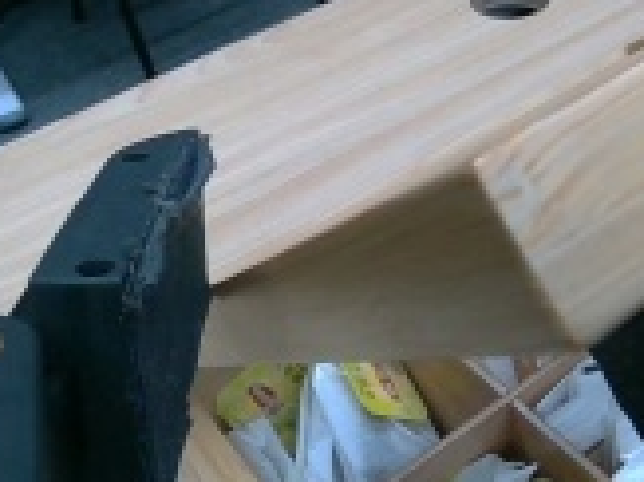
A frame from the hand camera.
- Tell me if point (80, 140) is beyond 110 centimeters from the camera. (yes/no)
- no
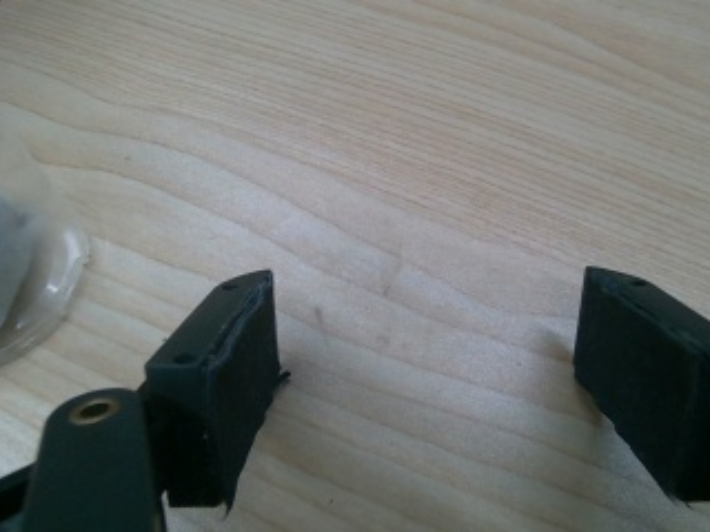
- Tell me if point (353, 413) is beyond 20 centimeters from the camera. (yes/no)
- no
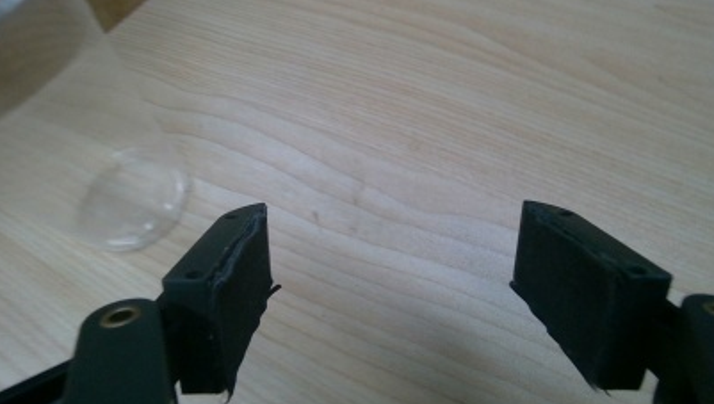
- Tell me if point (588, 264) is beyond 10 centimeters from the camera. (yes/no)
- no
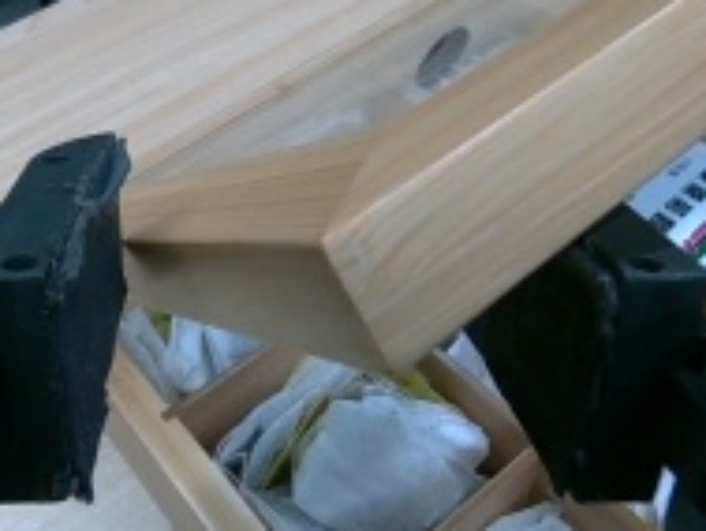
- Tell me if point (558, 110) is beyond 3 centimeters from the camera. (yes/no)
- yes
